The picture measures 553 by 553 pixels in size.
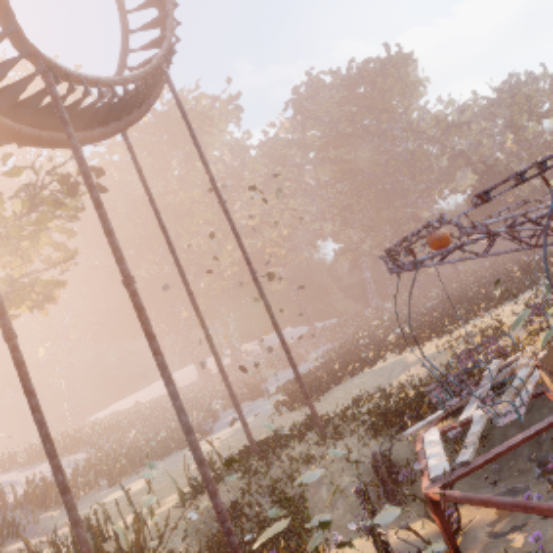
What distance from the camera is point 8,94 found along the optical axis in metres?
10.5

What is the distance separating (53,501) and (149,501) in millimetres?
20611

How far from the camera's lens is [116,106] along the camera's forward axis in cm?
1549

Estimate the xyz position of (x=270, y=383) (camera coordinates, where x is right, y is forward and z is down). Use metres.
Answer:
(-0.15, 53.97, 8.47)

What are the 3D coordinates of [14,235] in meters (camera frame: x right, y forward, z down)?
(-9.33, 23.72, -1.70)

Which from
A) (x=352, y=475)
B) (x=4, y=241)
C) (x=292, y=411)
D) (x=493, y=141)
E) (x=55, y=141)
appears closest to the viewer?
(x=55, y=141)

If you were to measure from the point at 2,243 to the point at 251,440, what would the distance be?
1206cm

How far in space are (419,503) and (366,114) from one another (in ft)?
187

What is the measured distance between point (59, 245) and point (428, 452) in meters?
23.2

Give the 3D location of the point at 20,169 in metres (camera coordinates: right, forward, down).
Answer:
(-8.38, 21.42, -3.74)

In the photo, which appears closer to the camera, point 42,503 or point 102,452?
point 42,503

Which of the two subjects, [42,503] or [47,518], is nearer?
[47,518]

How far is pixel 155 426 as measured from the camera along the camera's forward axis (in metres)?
45.8

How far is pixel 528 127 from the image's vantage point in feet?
232

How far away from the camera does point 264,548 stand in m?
13.2

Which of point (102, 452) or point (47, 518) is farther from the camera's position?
point (102, 452)

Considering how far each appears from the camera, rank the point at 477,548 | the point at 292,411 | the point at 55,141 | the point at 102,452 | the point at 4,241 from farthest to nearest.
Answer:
1. the point at 102,452
2. the point at 292,411
3. the point at 4,241
4. the point at 55,141
5. the point at 477,548

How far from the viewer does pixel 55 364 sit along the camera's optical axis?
6596 cm

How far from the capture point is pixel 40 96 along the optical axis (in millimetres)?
11354

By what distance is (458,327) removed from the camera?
91.2 ft

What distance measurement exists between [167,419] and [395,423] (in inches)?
1419

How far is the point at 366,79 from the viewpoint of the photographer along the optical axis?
65.6 meters

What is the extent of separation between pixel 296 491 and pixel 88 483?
64.0 ft
